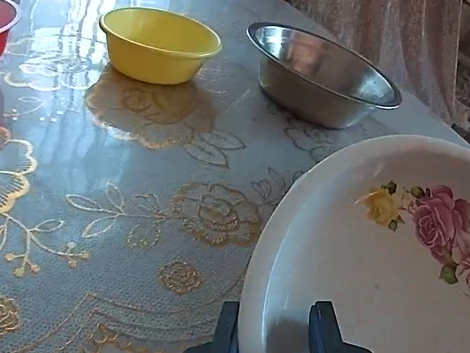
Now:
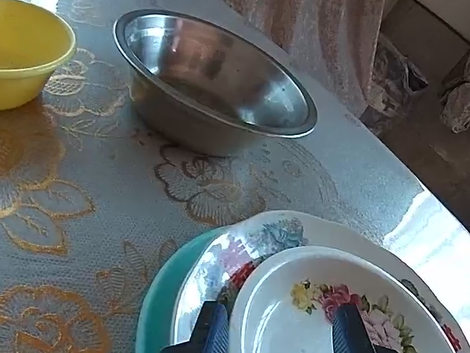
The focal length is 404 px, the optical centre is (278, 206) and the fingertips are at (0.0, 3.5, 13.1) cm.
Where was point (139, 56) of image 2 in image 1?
[266, 54]
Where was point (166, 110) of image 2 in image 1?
[291, 87]
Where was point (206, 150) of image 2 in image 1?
[320, 120]
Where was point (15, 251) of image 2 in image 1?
[193, 162]
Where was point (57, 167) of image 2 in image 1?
[215, 121]
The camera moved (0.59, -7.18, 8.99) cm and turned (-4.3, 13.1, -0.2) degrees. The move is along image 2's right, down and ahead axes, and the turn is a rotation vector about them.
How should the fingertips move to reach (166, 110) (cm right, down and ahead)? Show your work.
Match in image 1: (291, 87)
Lens distortion: small
With the camera's turn undone = (291, 87) rotated by (4.3, -13.1, 0.2) degrees = (197, 50)
Disparity in y = 50 - 110 = -60 px
Pixels from centre = 50 - 206 = -156 px
Depth = (focal length × move down - pixels from centre × move ahead) / disparity = (404 × (-7.18) - (-156) × 8.99) / (-60) = (-2900.72 - (-1402.44)) / (-60) = -1498.28 / (-60) = 25.0 cm
Right of the camera ≈ -7.3 cm
Down from the camera ≈ -6.2 cm
From the fingertips = (right, down, depth) - fingertips = (-7.3, -6.2, 25.0) - (0.0, 3.5, 13.1) = (-7.3, -9.7, 11.9) cm
Between the fingers? no
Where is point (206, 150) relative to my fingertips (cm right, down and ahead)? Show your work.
Match in image 1: (320, 120)
Lens distortion: small
With the camera's turn undone = (320, 120) rotated by (4.3, -13.1, 0.2) degrees = (227, 87)
Disparity in y = 87 - 150 = -63 px
Pixels from centre = 87 - 206 = -119 px
Depth = (focal length × move down - pixels from centre × move ahead) / disparity = (404 × (-7.18) - (-119) × 8.99) / (-63) = (-2900.72 - (-1069.81)) / (-63) = -1830.91 / (-63) = 29.1 cm
Right of the camera = (x - centre x) × depth / focal length = (206 - 278) × 29.1 / 404 = -5.2 cm
Down from the camera = (y - centre y) × depth / focal length = (150 - 206) × 29.1 / 404 = -4.0 cm
From the fingertips = (right, down, depth) - fingertips = (-5.2, -4.0, 29.1) - (0.0, 3.5, 13.1) = (-5.2, -7.5, 16.0) cm
Between the fingers? no
